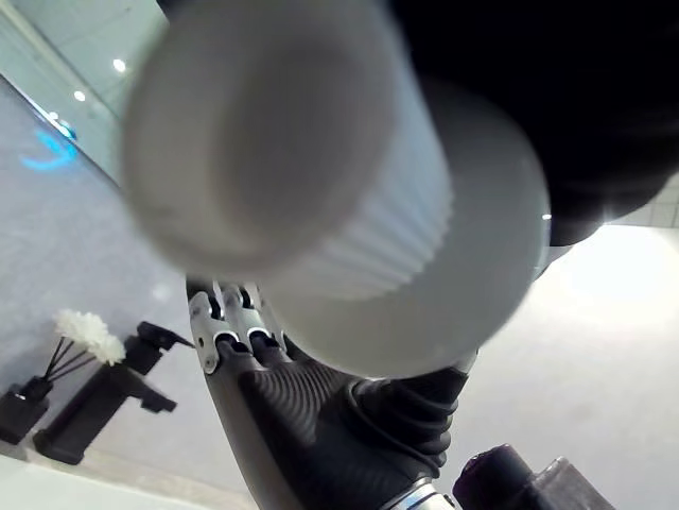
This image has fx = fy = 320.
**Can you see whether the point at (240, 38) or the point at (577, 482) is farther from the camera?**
the point at (577, 482)

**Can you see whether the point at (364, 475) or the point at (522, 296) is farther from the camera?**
the point at (364, 475)

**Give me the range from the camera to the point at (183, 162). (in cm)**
around 5.8 cm

